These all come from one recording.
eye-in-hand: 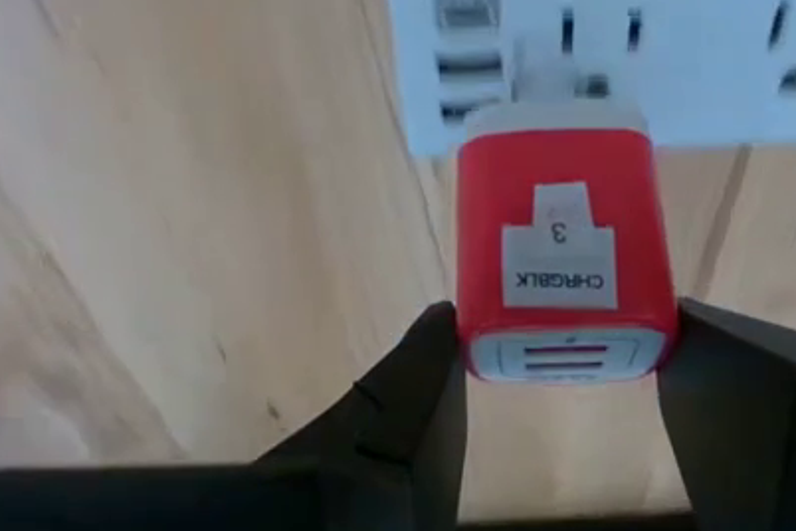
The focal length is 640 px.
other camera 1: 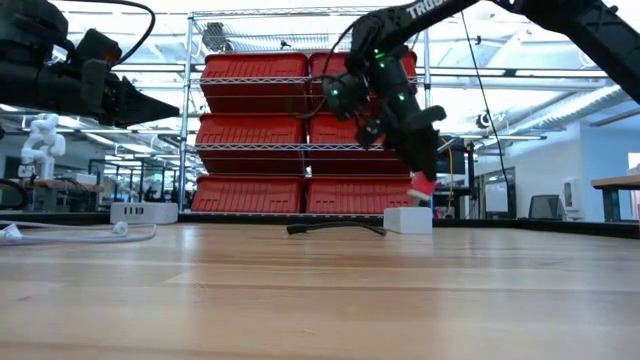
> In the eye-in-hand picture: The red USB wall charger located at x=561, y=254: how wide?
about 2.9 centimetres
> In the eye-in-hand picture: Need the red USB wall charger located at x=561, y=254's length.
about 4.2 centimetres
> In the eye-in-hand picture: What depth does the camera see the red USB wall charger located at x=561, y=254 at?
about 8.8 centimetres
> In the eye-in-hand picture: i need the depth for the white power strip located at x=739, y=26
about 12.3 centimetres
